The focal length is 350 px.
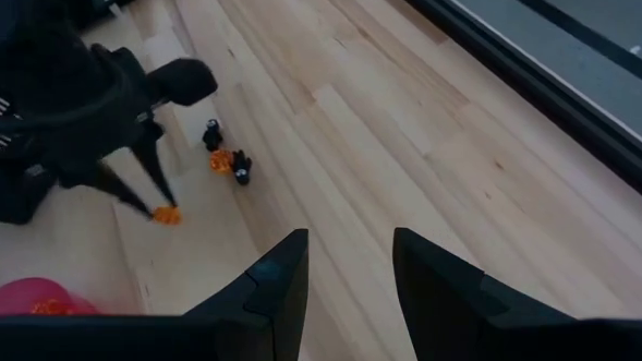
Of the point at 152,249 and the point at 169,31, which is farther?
the point at 169,31

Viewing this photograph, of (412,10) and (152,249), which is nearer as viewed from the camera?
(152,249)

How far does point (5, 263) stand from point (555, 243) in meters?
0.495

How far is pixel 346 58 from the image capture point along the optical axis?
39.2 cm

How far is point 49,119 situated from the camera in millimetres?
198

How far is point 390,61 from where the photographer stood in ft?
1.242

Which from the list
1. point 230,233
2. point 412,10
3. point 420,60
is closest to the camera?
point 230,233

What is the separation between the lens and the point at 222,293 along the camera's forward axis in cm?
6.6

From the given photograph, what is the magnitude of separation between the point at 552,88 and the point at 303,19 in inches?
11.02

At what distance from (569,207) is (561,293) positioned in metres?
0.069

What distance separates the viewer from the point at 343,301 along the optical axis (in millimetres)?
273

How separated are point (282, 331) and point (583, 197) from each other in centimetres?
30.0

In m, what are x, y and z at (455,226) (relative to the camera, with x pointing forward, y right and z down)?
(0.285, 0.107, 0.037)

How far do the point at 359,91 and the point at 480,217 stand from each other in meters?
0.171

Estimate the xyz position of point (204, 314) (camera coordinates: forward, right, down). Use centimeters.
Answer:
(5.9, -1.9, 2.2)

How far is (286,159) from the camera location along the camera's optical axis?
1.125 feet

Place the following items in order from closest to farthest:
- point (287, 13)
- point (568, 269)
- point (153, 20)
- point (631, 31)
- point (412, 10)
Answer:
1. point (568, 269)
2. point (412, 10)
3. point (287, 13)
4. point (153, 20)
5. point (631, 31)

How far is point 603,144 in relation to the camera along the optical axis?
28.4cm

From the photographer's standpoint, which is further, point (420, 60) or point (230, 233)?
point (420, 60)

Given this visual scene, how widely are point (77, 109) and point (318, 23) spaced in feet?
0.988

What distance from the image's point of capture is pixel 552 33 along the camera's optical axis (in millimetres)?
1467

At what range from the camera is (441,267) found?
7.8 centimetres

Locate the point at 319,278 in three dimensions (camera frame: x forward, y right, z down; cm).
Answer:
(28.4, -0.1, 7.8)
